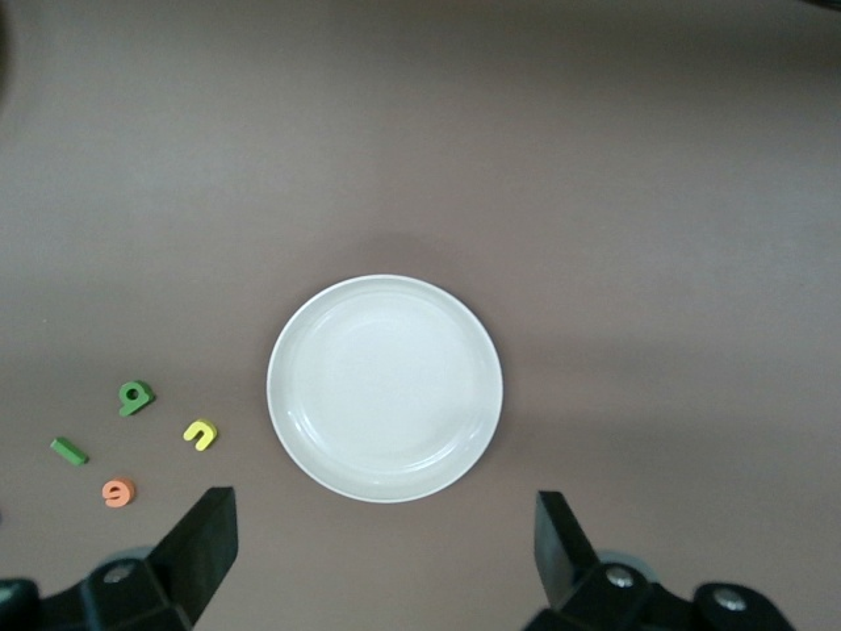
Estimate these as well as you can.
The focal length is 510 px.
By my estimate, the beige plate @ (384, 388) is 17.7 in from the camera.
The lateral move that lines the hand up with the beige plate @ (384, 388) is 0.8 in left.
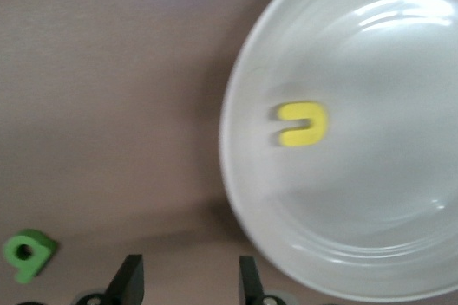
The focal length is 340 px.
By my estimate, the beige plate @ (421, 229) is 8.0 in from the camera.
The lateral move that lines the hand up with the beige plate @ (421, 229) is 5.4 in right.
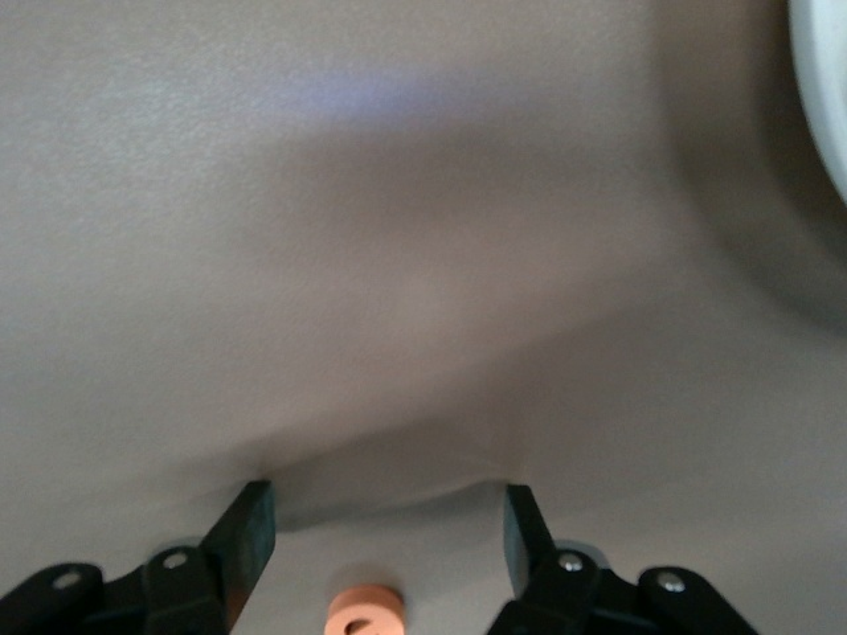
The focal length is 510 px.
By my estimate, the orange letter is 6.3 in from the camera.
The lateral move that lines the hand up with the orange letter is 0.4 in left.
